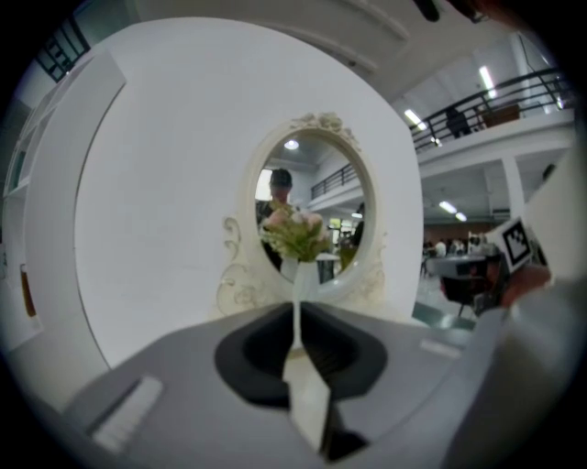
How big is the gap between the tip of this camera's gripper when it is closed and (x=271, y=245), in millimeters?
291

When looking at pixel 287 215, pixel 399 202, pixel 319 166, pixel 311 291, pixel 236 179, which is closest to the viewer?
pixel 287 215

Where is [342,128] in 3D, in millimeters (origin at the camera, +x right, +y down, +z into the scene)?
(187, -409, 443)

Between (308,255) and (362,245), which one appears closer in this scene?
(308,255)

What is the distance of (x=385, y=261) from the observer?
1.786 feet

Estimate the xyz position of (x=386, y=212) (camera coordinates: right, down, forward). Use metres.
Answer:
(0.409, -0.099, 0.543)

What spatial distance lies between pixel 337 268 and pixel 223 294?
39.8cm

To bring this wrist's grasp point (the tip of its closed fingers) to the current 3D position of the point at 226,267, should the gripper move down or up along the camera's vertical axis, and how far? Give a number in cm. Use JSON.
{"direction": "down", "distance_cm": 3.7}

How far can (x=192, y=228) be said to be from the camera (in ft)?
1.179

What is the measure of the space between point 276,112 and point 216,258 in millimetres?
546

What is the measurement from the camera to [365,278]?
508 mm

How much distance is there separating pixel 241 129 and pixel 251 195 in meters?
0.255

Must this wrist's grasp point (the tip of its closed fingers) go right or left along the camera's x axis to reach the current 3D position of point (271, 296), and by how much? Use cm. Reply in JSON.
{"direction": "left", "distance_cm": 7.9}

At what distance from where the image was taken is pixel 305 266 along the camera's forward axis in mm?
340

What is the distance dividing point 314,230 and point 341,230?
0.768 feet

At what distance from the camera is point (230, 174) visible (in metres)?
0.386

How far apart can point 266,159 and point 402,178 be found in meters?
0.734

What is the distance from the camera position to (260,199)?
385mm

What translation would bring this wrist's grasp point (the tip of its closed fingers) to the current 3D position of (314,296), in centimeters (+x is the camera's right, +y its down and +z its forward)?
(4.2, 10.4, 22.0)

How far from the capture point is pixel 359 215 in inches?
21.40

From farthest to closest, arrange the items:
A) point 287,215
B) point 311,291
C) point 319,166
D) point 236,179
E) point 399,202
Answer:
point 399,202
point 319,166
point 236,179
point 311,291
point 287,215

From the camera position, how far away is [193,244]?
0.360 metres

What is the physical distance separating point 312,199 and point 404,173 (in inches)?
25.18

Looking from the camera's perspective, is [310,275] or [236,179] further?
[236,179]

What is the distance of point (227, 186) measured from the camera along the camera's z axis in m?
0.385

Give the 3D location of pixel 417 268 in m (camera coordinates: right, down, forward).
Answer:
(0.811, 0.228, 0.718)

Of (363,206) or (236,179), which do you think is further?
(363,206)
